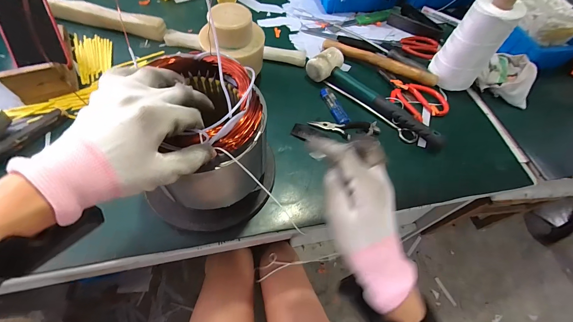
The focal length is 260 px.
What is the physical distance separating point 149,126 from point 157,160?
2.8 centimetres

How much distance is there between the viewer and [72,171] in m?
0.176

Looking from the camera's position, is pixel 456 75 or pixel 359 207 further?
pixel 456 75

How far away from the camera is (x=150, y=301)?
933 millimetres

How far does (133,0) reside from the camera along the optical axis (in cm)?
62.7

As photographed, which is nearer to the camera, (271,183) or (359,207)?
(359,207)

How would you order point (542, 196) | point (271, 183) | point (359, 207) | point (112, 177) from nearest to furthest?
point (112, 177)
point (359, 207)
point (271, 183)
point (542, 196)

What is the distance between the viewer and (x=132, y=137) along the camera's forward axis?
197mm

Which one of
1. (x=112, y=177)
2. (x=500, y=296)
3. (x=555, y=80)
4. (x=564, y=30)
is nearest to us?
(x=112, y=177)

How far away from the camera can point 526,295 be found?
1.035 m

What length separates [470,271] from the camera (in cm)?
105.5

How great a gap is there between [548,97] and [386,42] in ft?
1.285

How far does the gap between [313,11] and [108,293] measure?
3.571 ft

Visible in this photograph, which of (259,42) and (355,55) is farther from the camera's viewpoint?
(355,55)

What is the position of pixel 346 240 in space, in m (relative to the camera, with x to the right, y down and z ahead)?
(0.055, 0.073, 0.242)

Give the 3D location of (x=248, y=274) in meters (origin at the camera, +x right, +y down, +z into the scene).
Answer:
(-0.079, 0.240, 0.560)

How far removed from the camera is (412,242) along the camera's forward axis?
3.576 ft

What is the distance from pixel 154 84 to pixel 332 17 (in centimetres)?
54.0

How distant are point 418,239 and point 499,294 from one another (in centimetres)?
34.7

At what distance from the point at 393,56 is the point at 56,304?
125.0 cm

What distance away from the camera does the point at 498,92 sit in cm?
53.0

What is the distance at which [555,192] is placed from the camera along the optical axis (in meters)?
0.704

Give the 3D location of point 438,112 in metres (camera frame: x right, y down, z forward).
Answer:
(0.285, -0.090, 0.496)
